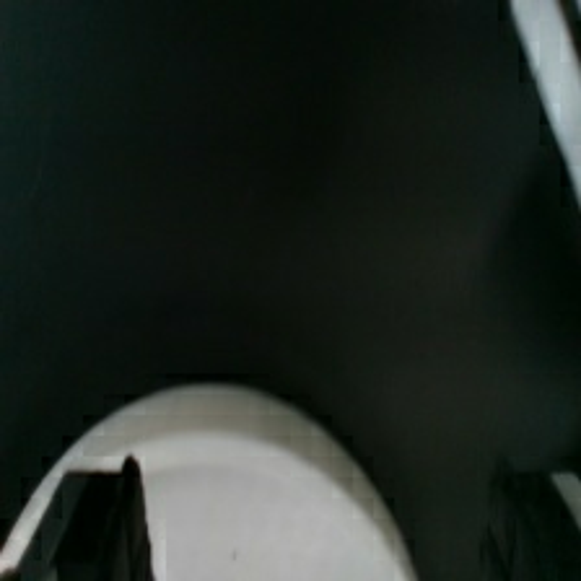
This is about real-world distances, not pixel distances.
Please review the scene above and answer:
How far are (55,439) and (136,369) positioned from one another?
0.035 m

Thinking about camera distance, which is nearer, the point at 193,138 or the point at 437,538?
the point at 193,138

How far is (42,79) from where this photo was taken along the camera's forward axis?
0.435 ft

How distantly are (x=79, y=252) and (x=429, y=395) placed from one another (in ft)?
0.429

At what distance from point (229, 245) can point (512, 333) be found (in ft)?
0.351

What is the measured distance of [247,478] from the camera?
0.151 m

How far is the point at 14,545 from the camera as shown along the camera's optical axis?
0.147m

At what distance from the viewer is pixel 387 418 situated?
159 mm

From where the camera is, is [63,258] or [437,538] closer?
[63,258]

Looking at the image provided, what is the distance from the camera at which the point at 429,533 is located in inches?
6.62

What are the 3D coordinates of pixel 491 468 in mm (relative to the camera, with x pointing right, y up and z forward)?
(79, -41, 164)

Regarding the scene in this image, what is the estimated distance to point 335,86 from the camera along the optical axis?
13.7cm

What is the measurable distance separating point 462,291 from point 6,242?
6.36 inches

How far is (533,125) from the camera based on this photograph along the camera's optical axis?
142 millimetres

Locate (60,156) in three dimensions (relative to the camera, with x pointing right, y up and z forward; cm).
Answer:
(-7.8, 2.4, 13.7)

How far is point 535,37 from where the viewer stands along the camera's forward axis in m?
0.136

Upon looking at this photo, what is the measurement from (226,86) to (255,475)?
7.8 centimetres

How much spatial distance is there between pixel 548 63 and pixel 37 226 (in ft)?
0.575

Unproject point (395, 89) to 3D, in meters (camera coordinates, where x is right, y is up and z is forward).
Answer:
(0.034, 0.037, 0.138)

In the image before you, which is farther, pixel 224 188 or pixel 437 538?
pixel 437 538

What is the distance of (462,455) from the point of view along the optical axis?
163mm
